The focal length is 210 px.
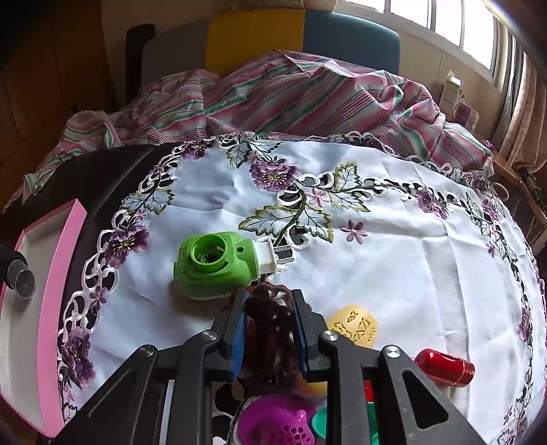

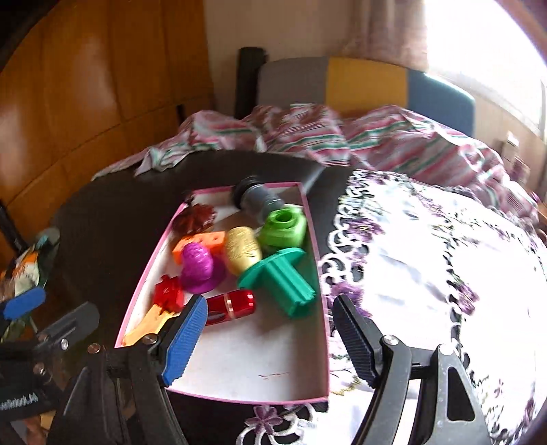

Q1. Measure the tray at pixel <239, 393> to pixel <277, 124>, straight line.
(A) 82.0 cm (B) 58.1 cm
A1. A

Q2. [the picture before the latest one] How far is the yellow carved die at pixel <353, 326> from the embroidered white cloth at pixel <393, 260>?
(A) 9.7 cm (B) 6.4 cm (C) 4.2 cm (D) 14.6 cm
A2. A

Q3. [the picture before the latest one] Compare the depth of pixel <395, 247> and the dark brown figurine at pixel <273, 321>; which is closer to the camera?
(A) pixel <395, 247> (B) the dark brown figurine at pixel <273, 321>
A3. B

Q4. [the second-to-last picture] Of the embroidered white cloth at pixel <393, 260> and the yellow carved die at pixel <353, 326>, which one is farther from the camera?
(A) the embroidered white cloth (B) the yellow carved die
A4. A

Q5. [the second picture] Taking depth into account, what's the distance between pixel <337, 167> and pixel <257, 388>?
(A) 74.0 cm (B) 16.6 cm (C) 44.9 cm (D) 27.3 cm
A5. C

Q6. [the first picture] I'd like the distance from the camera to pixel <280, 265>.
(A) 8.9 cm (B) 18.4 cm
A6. B

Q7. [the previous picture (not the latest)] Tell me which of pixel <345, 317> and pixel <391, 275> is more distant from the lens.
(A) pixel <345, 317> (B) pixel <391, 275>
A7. B

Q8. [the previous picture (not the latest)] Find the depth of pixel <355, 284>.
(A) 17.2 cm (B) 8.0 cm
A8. A

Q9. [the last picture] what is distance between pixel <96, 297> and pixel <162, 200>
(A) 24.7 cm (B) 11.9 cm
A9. A

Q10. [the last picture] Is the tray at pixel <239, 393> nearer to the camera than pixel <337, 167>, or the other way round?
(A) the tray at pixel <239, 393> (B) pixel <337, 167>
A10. A

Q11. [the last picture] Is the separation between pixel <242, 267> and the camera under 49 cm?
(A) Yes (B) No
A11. A

